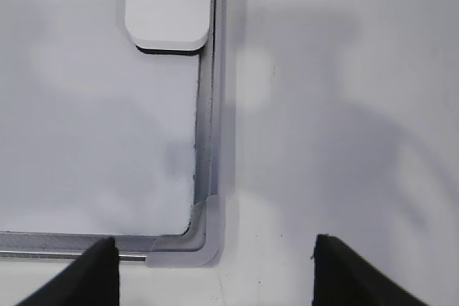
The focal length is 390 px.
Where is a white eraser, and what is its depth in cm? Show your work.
Pixel: (159, 24)
Edge pixels: (126, 25), (209, 25)
Apparent size = 209 − 126 = 83 px
Real size ≈ 6.2 cm
Depth = focal length × real size / apparent size = 390 × 6.2 / 83 = 29.1 cm
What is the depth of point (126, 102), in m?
0.303
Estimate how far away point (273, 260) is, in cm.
28.0
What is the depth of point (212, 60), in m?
0.316
